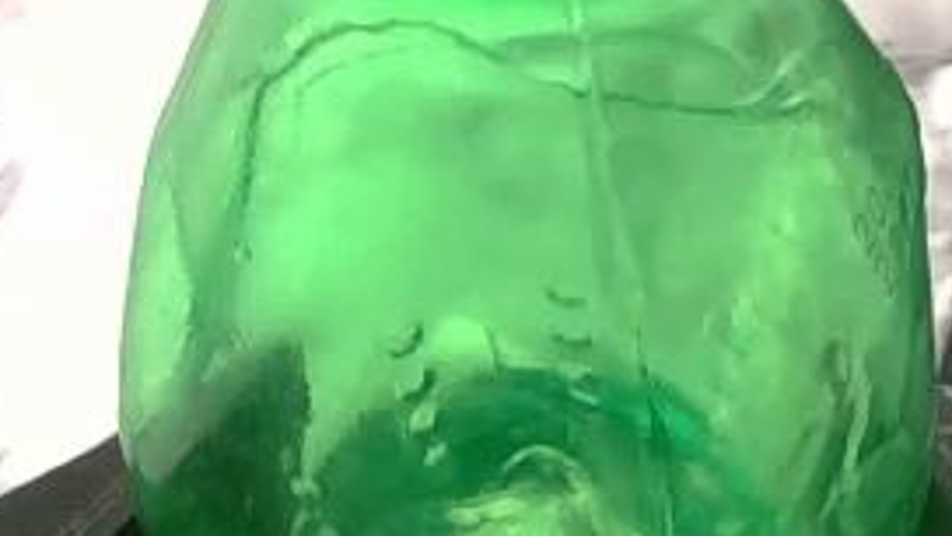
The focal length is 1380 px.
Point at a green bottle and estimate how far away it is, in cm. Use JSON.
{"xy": [530, 327], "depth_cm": 7.9}
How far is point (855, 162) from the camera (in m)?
0.089
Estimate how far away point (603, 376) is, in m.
0.080
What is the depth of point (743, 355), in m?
0.083
